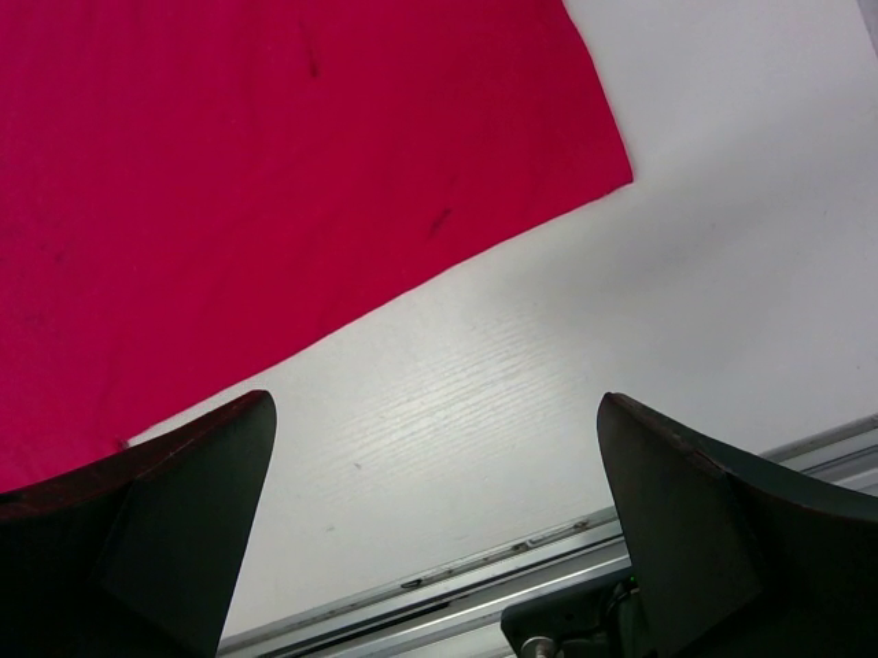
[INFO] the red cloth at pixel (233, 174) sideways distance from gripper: Left by 12.4 cm.
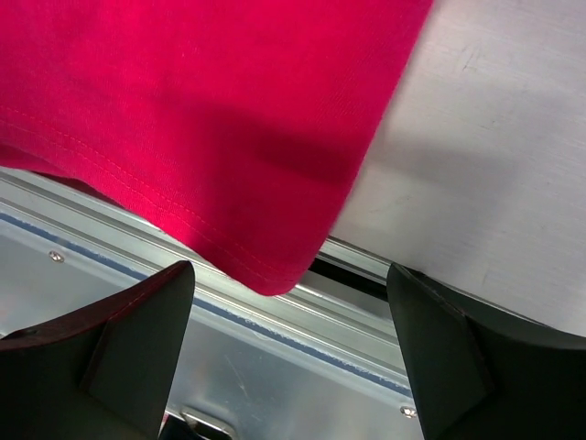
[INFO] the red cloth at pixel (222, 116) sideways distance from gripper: Left by 1.7 cm.
